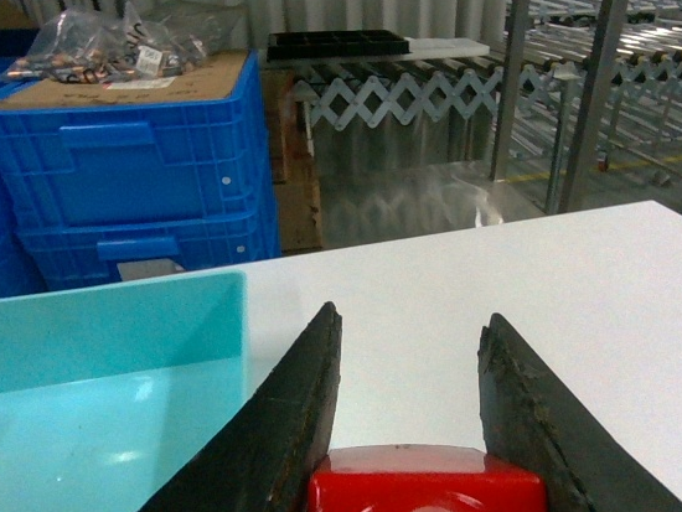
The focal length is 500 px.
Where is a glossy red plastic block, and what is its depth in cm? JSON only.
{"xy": [424, 503], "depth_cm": 6.5}
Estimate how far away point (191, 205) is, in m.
0.67
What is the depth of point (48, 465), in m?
0.41
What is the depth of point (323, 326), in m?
0.09
